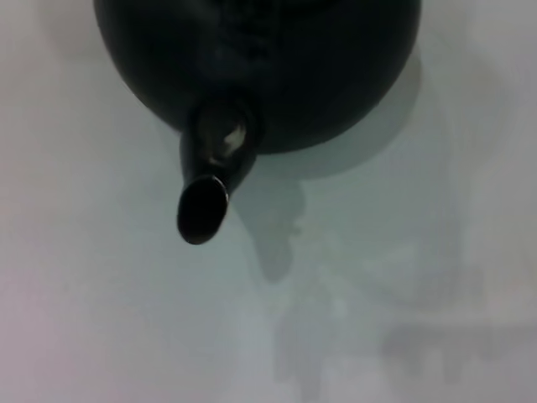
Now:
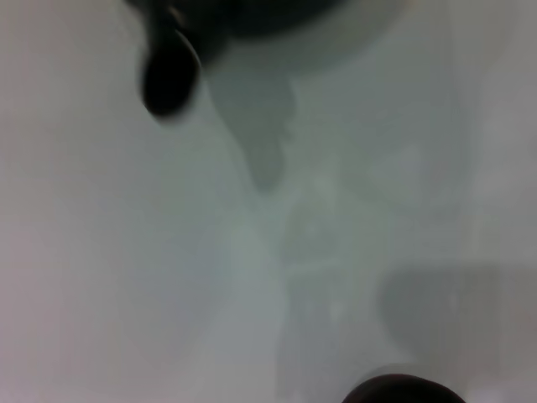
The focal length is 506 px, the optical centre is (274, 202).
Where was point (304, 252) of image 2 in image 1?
[305, 331]
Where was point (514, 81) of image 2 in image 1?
[502, 175]
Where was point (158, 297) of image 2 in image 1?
[165, 372]
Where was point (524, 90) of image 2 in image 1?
[512, 183]
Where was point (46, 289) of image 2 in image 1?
[61, 360]
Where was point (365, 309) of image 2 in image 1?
[361, 389]
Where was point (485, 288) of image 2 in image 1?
[476, 371]
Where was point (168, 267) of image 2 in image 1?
[176, 342]
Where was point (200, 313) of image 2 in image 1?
[204, 389]
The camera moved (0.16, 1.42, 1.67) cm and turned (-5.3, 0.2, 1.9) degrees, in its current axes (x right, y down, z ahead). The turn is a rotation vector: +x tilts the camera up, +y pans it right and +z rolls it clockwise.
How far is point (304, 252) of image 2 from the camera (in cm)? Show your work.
Match in image 1: (305, 331)
Lens distortion: small
With the camera's turn undone = (305, 331) rotated by (5.3, -0.2, -1.9) degrees = (306, 281)
Parallax in y = 281 − 252 = 29 px
Pixels from centre = 281 − 202 = 79 px
Depth = (focal length × move down − pixels from centre × move ahead) / parallax = (506 × 1.42 − 79 × 1.67) / 29 = (718.52 − 131.93) / 29 = 586.59 / 29 = 20.2 cm
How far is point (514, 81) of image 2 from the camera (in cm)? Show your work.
Match in image 1: (502, 175)
Lens distortion: small
With the camera's turn undone = (502, 175) rotated by (5.3, -0.2, -1.9) degrees = (500, 120)
Parallax in y = 120 − 81 = 39 px
Pixels from centre = 120 − 202 = -82 px
Depth = (focal length × move down − pixels from centre × move ahead) / parallax = (506 × 1.42 − (-82) × 1.67) / 39 = (718.52 − (-136.94)) / 39 = 855.46 / 39 = 21.9 cm
